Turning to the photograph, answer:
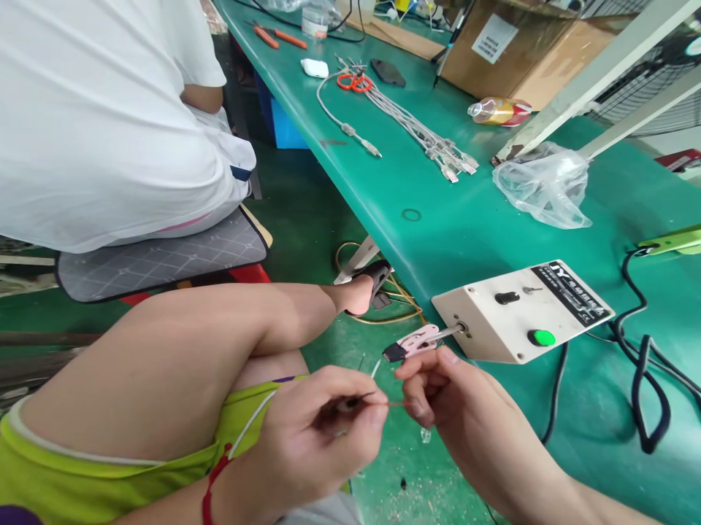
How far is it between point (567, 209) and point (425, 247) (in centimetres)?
30.2

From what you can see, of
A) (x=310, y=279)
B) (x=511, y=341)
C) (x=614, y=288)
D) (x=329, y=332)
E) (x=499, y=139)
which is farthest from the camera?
(x=310, y=279)

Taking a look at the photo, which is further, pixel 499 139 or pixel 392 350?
pixel 499 139

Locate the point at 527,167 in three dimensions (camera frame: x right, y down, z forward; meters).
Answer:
(0.339, -0.240, 0.420)

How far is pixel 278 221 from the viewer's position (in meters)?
1.300

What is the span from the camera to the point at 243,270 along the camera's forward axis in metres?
0.772

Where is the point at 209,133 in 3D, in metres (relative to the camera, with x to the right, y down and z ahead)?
(-0.264, -0.320, 0.434)

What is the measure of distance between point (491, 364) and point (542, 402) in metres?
0.063

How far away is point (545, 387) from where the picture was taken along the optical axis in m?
0.234

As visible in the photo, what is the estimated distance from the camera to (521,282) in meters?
0.226

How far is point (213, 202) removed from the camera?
43.8 centimetres

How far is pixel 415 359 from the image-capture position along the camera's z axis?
0.639 feet

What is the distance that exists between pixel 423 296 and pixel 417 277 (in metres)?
0.031

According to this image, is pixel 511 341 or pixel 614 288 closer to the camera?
pixel 511 341

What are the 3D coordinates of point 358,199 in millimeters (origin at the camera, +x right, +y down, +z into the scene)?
(11, -121, 328)

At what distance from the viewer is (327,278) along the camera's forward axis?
111.5 cm

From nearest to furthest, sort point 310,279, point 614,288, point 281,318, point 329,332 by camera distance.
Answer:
point 281,318 → point 614,288 → point 329,332 → point 310,279

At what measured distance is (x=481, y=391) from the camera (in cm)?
16.1

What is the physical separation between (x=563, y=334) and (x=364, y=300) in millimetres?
488

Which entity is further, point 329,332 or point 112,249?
point 329,332

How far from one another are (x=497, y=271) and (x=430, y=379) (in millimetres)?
213

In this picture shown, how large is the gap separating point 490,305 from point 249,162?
58.1 cm

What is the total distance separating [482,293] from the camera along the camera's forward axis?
0.682 feet
